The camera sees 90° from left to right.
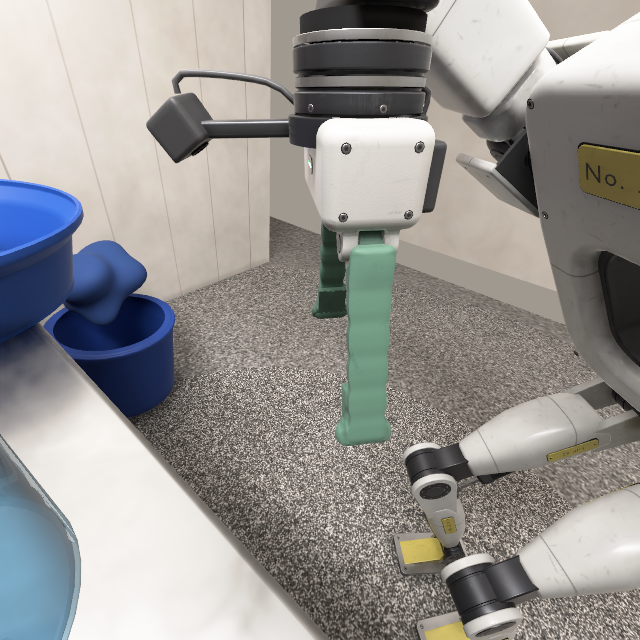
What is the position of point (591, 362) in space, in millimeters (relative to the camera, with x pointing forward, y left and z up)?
(551, -472, -74)

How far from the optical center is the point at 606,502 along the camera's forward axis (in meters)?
0.491

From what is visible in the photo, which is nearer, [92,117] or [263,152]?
[92,117]

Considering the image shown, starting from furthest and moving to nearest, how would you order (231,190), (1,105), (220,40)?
(231,190) → (220,40) → (1,105)

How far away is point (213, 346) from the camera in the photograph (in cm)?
169.7

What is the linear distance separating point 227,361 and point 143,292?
71.4 cm

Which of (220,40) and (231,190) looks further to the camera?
(231,190)

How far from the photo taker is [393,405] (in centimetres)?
148.4

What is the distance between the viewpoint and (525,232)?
2.656 m

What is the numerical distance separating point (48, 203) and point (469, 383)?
1752mm

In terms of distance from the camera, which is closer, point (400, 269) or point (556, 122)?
point (556, 122)

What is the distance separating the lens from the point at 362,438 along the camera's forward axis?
0.191 m

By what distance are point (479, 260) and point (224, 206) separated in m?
2.307

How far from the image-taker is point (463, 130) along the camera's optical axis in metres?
2.632

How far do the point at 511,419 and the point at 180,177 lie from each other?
187.7 centimetres

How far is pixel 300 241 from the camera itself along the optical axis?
9.999 feet

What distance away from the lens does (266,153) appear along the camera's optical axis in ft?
7.017

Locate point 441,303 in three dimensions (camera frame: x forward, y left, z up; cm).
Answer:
(232.5, -89.1, 12.1)

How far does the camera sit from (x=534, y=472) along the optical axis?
4.167ft

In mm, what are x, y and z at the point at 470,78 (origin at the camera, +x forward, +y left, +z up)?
(386, -183, 294)

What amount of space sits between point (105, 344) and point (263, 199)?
4.656 feet

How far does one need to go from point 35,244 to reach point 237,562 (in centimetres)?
37.5

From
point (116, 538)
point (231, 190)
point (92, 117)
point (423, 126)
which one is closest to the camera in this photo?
point (423, 126)
